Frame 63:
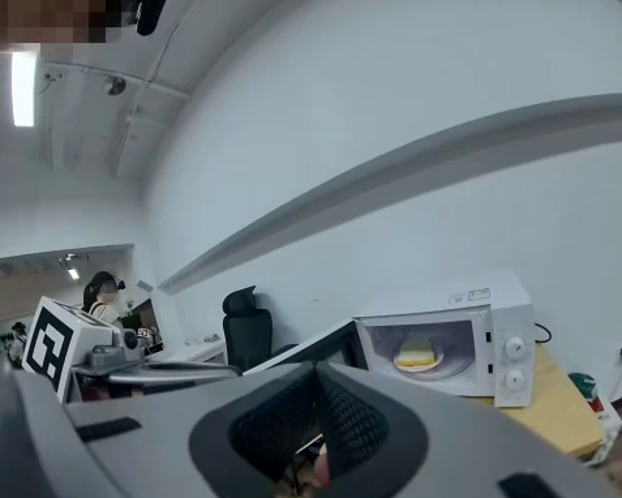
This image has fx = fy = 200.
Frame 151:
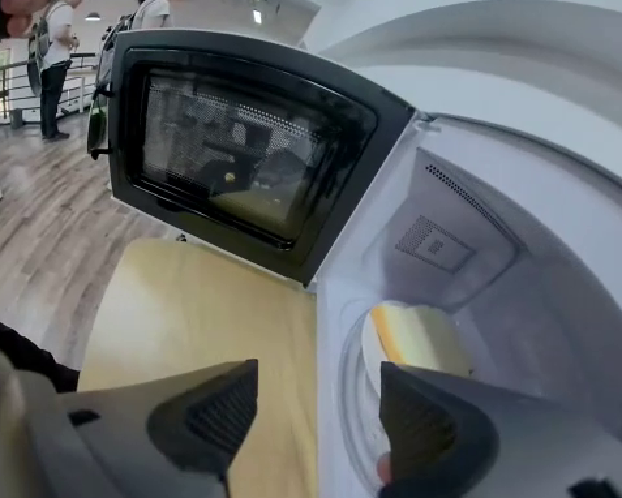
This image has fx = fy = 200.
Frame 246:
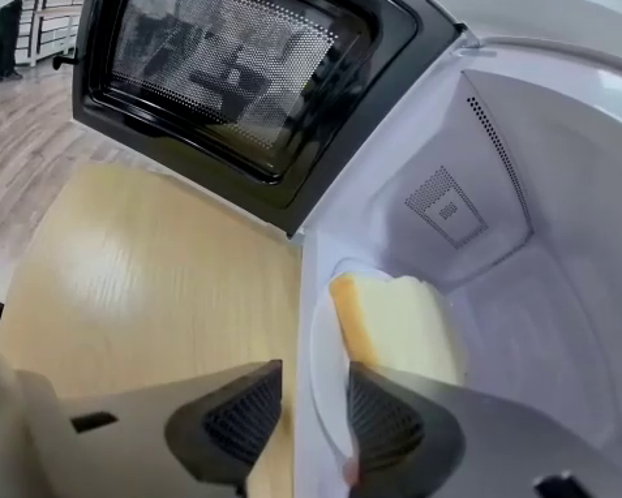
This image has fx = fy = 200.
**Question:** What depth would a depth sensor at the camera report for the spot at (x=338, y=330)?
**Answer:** 5.2 inches

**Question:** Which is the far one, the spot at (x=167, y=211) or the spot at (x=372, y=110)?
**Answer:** the spot at (x=167, y=211)

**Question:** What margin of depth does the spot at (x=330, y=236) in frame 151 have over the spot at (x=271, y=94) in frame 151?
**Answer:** 2.7 inches

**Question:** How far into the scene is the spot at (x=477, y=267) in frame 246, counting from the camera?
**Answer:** 9.7 inches

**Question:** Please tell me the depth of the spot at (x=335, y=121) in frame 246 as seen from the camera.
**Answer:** 5.6 inches

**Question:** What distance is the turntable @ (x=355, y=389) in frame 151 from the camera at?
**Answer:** 5.9 inches

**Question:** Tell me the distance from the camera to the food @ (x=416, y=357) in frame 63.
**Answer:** 18.9 inches

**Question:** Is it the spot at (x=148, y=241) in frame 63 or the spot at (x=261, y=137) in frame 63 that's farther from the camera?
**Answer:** the spot at (x=148, y=241) in frame 63

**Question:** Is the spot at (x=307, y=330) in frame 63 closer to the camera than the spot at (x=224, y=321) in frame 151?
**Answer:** no

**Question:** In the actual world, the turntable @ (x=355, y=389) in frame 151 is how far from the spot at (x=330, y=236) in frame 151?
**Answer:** 6.3 inches

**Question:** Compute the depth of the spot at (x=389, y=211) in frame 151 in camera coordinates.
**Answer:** 7.5 inches

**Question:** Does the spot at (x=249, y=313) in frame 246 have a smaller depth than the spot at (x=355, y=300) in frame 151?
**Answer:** yes

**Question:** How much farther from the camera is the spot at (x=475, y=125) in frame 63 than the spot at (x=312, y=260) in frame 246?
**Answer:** 13.4 inches

